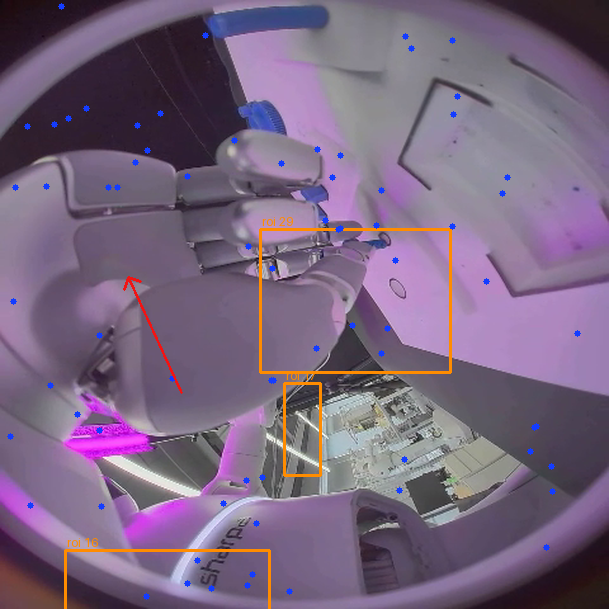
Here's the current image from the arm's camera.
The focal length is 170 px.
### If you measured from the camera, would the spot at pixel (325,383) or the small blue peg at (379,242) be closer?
small blue peg at (379,242)

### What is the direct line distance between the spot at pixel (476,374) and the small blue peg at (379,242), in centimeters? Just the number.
13.5

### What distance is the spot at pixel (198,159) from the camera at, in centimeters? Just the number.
56.6

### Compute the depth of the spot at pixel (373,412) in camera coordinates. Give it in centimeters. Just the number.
274.1

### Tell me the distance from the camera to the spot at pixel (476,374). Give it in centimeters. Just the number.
11.4

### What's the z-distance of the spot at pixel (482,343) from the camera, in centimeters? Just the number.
9.5

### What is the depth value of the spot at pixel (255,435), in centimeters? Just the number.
37.0

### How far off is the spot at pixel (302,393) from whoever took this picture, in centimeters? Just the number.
65.5

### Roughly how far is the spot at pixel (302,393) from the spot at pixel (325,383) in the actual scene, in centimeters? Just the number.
8.9

